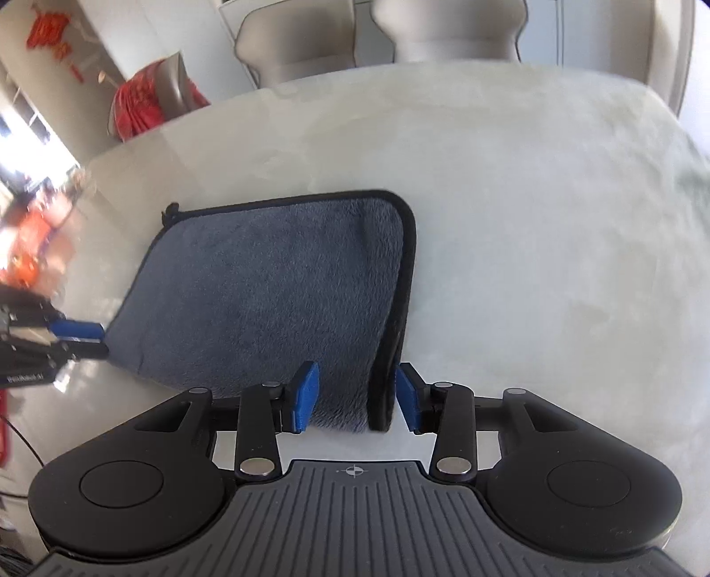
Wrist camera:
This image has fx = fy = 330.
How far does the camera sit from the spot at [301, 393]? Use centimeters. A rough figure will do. 10 cm from the camera.
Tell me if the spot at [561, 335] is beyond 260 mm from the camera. No
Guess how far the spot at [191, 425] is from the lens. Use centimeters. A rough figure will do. 7 cm from the camera.
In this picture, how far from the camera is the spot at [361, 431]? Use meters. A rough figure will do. 0.18 m.
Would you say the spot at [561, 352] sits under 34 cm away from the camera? Yes
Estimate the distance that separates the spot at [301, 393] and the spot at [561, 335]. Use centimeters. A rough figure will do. The distance is about 17 cm.
